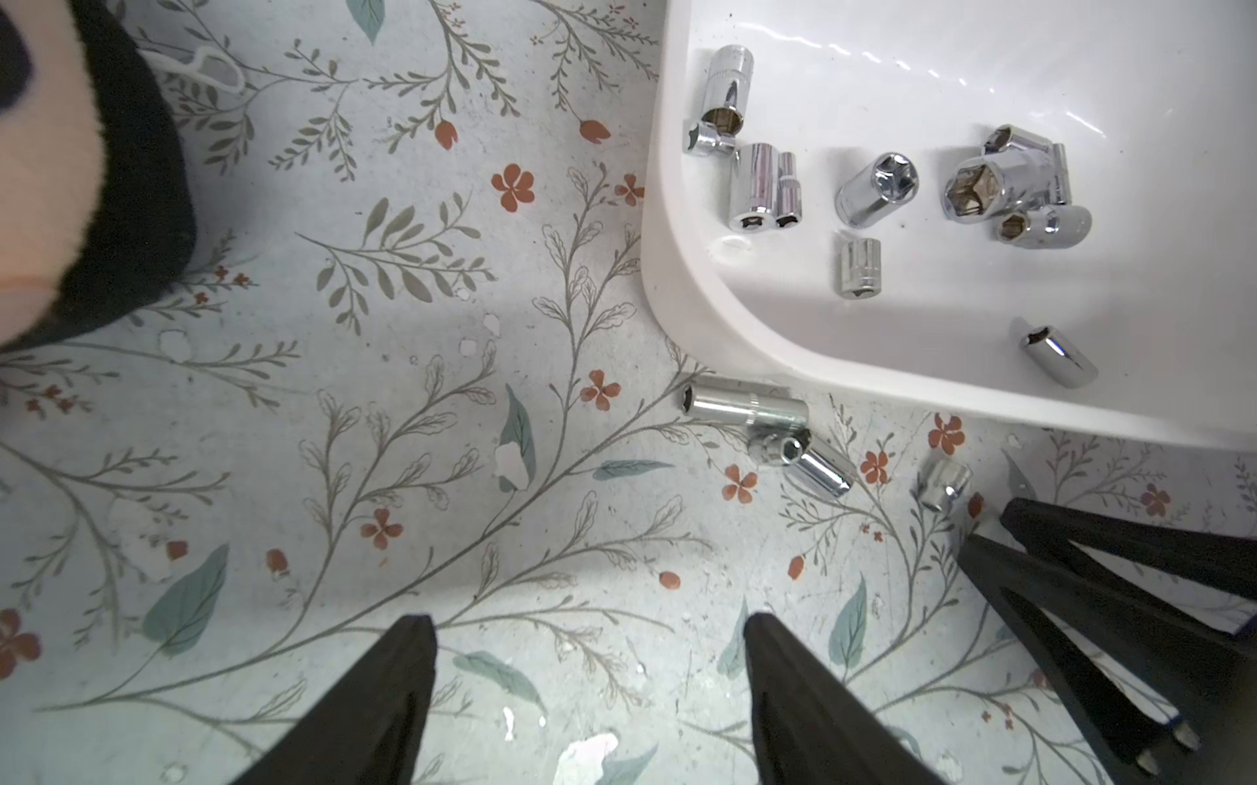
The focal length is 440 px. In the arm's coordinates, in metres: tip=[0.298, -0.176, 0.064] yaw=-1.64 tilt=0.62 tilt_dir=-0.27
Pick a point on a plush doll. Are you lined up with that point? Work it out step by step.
Plush doll: at (98, 222)
Where the gripper would land, going straight down: (576, 566)
Offset right in the picture ≈ -0.110 m
Offset up in the picture ≈ 0.085 m
Picture right, in the arm's axes = (cos(yaw), sin(yaw)) = (cos(-1.64), sin(-1.64)) = (-0.069, -0.998)
Picture up, in the arm's axes = (-sin(yaw), cos(yaw)) = (0.998, -0.069)
Move = offset right * picture right + offset up * picture up = -0.110 * (-0.069, -0.998) + 0.085 * (0.998, -0.069) = (0.092, 0.104) m
New position = tip + move = (0.298, -0.176) + (0.092, 0.104) = (0.390, -0.072) m
Length of the move = sqrt(0.092^2 + 0.104^2) = 0.139 m
Lined up (within 0.02 m)? 0.139 >= 0.02, so no
